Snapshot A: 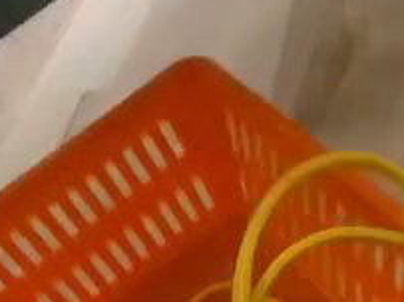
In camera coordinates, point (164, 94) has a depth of 20 centimetres.
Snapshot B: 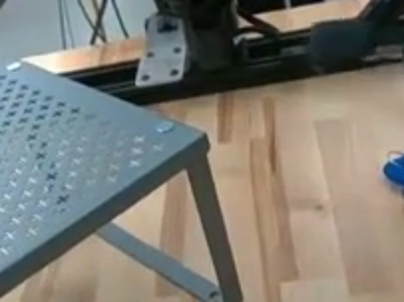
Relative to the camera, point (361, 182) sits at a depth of 49 centimetres.
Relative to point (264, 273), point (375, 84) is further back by 18 centimetres.
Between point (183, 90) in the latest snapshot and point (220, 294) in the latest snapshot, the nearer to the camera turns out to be point (220, 294) in the latest snapshot.
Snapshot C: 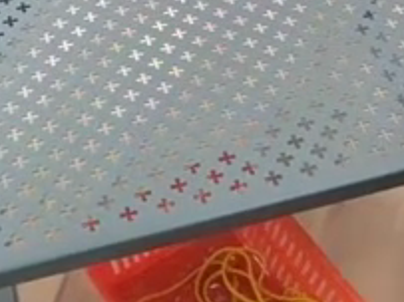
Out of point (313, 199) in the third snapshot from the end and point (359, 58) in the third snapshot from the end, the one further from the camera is point (359, 58) in the third snapshot from the end.
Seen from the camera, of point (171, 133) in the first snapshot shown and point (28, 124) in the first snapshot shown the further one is point (28, 124) in the first snapshot shown.
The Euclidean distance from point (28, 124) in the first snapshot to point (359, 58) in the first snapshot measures 15 centimetres.
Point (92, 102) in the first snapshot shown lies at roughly 29 centimetres from the camera.
